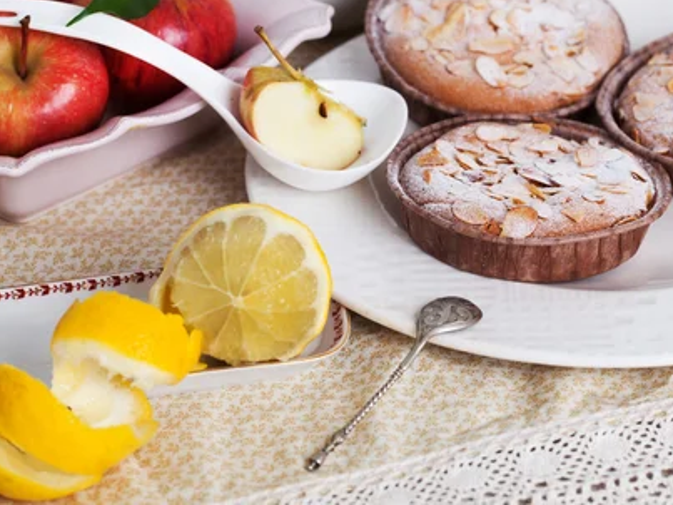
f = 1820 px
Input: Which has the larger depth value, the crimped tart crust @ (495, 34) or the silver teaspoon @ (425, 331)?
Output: The crimped tart crust is farther.
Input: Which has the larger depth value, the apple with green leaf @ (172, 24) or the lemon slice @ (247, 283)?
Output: The apple with green leaf is farther.
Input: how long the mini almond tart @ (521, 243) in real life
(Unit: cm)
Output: Probably 9.6cm.
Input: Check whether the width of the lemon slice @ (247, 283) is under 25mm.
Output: no
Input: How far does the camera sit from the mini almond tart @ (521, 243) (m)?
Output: 0.645m or so.
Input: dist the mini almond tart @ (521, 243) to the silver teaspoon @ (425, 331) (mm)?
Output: Roughly 47mm.
